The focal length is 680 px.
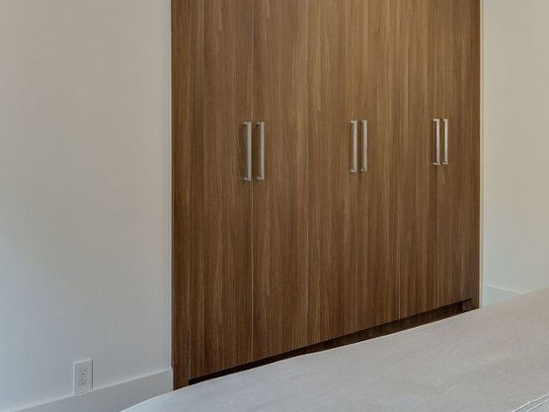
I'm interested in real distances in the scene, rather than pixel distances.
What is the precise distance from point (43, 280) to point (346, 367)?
145cm

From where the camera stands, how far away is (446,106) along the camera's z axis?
4.14 metres

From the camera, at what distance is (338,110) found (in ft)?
11.6

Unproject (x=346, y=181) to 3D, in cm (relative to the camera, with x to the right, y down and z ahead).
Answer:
(36, -13, 360)

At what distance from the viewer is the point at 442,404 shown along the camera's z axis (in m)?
1.37

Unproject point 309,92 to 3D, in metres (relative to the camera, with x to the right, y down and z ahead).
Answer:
(0.17, -0.56, 3.36)

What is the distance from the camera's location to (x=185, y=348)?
3010 mm

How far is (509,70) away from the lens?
4.23 meters

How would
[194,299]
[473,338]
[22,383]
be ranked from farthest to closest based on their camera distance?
[194,299], [22,383], [473,338]

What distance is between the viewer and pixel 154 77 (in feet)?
9.13

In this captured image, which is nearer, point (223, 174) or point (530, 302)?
point (530, 302)

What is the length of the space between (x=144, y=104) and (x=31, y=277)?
83cm

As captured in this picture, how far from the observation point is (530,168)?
4210 millimetres

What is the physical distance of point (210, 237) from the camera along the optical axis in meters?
3.04

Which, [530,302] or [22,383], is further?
[22,383]

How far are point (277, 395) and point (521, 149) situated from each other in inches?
130

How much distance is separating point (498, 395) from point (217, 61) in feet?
6.41

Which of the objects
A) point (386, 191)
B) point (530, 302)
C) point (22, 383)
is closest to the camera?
point (530, 302)

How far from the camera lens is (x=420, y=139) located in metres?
4.00

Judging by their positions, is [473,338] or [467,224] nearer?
[473,338]

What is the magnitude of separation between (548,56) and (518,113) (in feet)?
1.20

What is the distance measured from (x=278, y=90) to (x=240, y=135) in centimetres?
32

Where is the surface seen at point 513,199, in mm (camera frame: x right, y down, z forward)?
(1418, -56, 4316)
